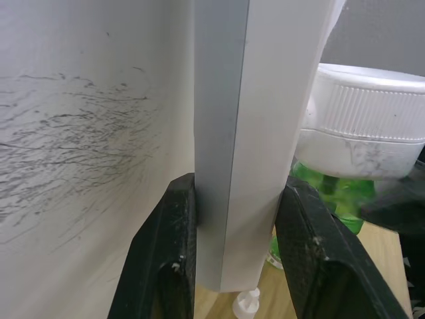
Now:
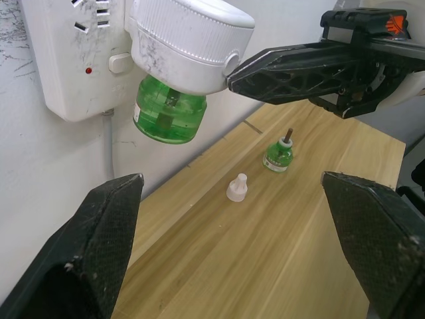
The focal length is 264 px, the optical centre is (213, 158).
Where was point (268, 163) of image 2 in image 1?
[273, 260]
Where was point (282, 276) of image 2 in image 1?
out of view
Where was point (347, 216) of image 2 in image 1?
on the gripper
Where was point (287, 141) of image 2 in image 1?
hidden
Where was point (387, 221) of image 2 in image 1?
on the gripper
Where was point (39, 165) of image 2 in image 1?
out of view
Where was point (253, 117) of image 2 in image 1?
hidden
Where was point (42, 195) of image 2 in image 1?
out of view
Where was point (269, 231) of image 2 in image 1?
out of view
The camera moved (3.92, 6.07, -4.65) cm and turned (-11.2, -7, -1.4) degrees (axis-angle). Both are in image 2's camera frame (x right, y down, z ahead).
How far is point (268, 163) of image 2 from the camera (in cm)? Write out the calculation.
Same point in image 1: (273, 260)
Lens distortion: small
Without the rotation = (273, 260) rotated by (11.2, 7, 1.4) degrees = (302, 208)
Shift in y = 208 - 163 = 45 px
Pixels from centre = 208 - 158 = 50 px
Depth = (focal length * move down - pixels from centre * move ahead) / shift = (264 * 6.07 - 50 * (-4.65)) / 45 = (1602.48 - (-232.5)) / 45 = 1834.98 / 45 = 40.8 cm
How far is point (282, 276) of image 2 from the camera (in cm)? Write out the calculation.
Same point in image 1: out of view, so can't triangulate
Depth ~ 29.4 cm
